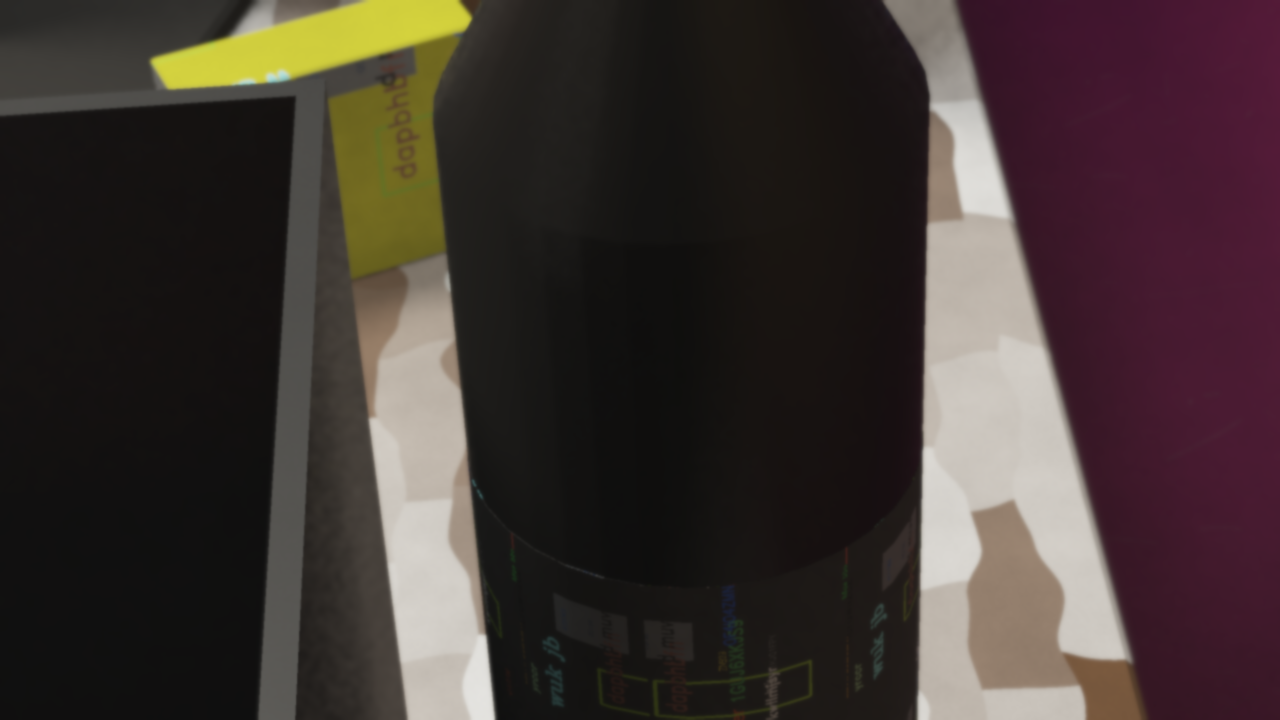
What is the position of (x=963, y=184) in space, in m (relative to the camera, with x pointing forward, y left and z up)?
(0.905, -0.098, 0.053)

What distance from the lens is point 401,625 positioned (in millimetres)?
764

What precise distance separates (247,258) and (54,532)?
0.269 feet

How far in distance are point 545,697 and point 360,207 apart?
31.5 cm

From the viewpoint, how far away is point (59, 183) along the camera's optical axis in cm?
56.4

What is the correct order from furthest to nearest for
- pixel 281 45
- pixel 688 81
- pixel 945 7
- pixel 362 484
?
pixel 945 7
pixel 281 45
pixel 362 484
pixel 688 81

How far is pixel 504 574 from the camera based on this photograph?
568 millimetres

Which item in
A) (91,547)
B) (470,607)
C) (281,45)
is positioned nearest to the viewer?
(91,547)

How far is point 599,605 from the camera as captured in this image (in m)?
0.551

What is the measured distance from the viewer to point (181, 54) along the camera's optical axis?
0.841 meters

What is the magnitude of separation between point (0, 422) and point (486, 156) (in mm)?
145

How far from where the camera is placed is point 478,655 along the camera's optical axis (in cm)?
75.4

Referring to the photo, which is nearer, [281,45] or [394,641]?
[394,641]

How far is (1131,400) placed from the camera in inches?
72.45

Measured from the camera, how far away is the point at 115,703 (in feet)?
2.130

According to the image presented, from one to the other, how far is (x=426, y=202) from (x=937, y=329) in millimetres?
154

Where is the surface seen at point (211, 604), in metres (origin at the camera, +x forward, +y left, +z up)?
(0.633, 0.091, -0.052)

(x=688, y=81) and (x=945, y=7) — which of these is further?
(x=945, y=7)

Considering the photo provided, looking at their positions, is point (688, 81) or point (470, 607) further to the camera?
point (470, 607)

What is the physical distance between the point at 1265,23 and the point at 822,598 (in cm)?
169.3

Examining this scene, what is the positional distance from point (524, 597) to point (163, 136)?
0.360ft

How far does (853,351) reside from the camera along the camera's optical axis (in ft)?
1.715

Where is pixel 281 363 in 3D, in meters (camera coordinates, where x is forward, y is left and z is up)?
(0.492, 0.059, -0.001)
